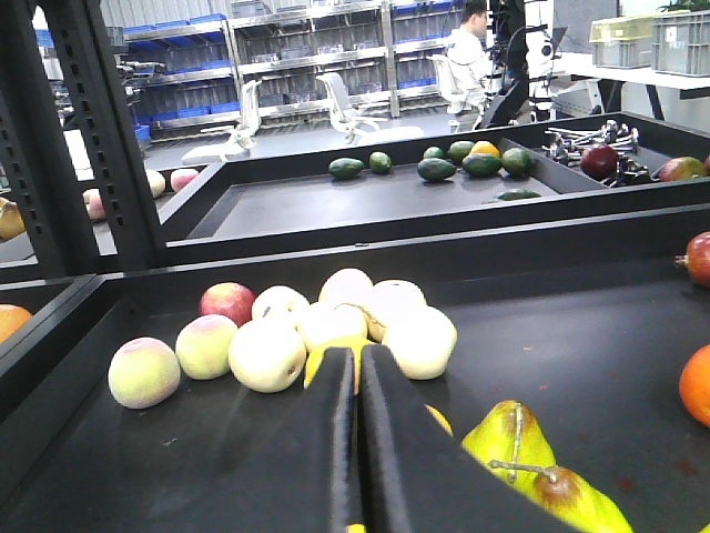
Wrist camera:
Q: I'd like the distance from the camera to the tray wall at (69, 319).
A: ~74.8cm.
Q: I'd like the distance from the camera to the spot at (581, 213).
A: ~92.1cm.
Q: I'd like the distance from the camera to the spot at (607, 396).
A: ~55.2cm.
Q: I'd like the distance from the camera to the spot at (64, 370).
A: ~67.3cm.
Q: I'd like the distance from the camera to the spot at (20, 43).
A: ~81.3cm.
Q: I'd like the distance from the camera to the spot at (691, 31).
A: ~206.7cm.
